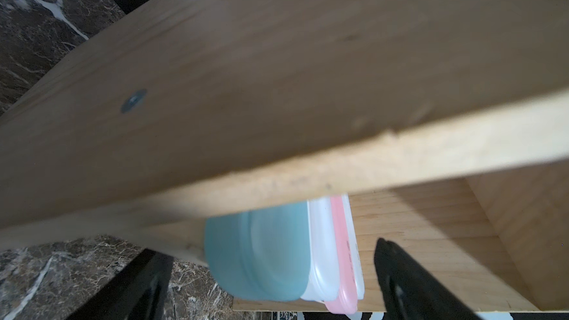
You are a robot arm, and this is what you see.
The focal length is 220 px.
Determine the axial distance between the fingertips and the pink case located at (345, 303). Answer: The pink case located at (345, 303) lies ahead of the gripper tips, along the gripper axis, by 4.2 cm.
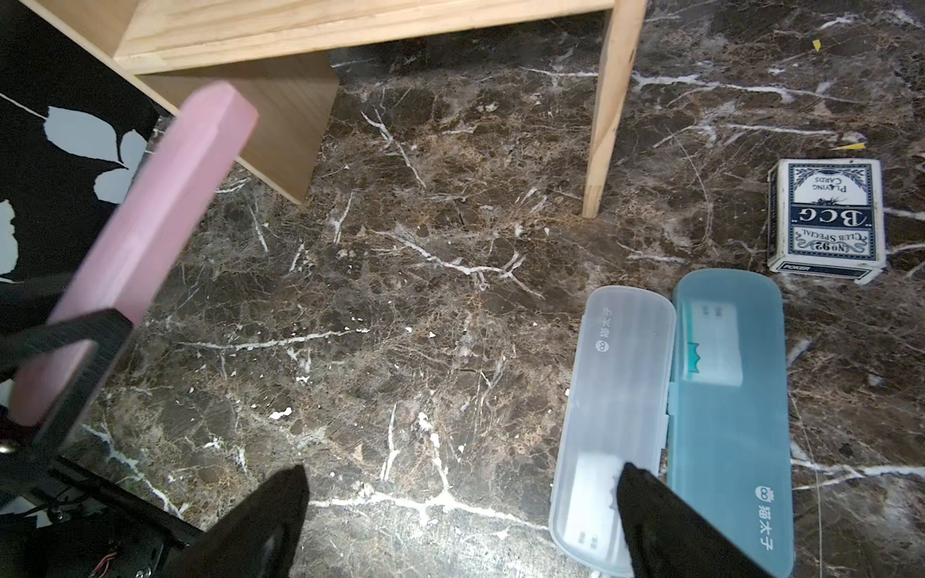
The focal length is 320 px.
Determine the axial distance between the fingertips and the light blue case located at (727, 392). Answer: The light blue case located at (727, 392) lies ahead of the gripper tips, along the gripper axis, by 14.1 cm.
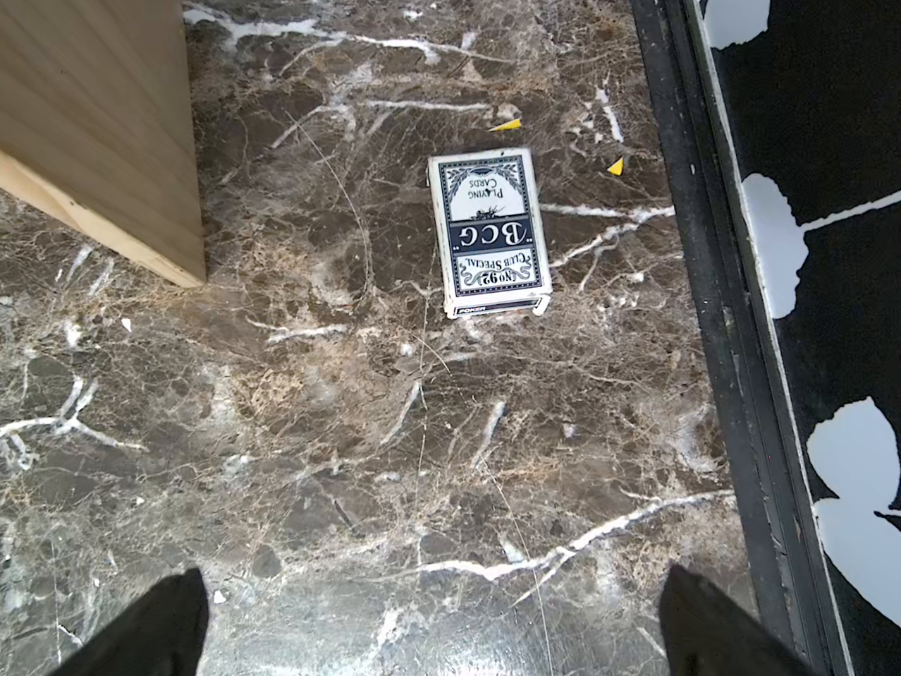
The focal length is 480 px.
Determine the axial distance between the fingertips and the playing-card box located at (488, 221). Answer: The playing-card box located at (488, 221) lies ahead of the gripper tips, along the gripper axis, by 22.7 cm.
